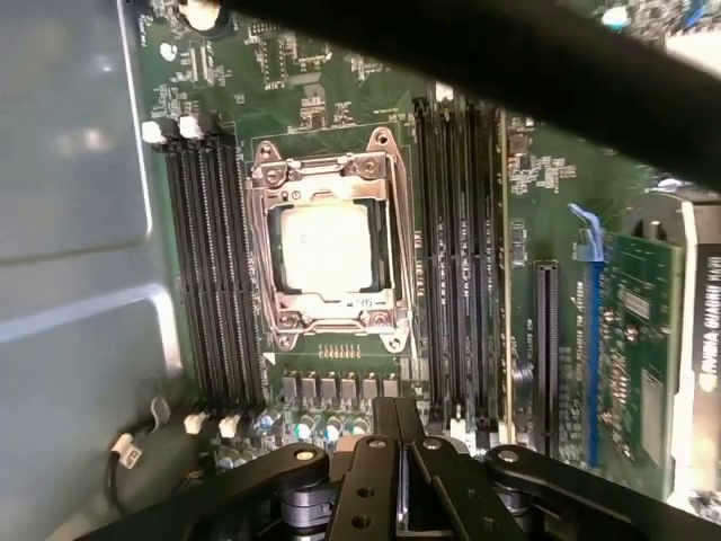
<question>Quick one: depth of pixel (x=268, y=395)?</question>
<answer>~0.233 m</answer>
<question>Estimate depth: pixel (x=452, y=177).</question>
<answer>~0.191 m</answer>
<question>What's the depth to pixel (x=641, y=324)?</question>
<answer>~0.137 m</answer>
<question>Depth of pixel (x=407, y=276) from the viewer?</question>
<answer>~0.203 m</answer>
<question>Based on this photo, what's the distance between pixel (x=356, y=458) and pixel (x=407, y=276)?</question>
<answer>~0.108 m</answer>
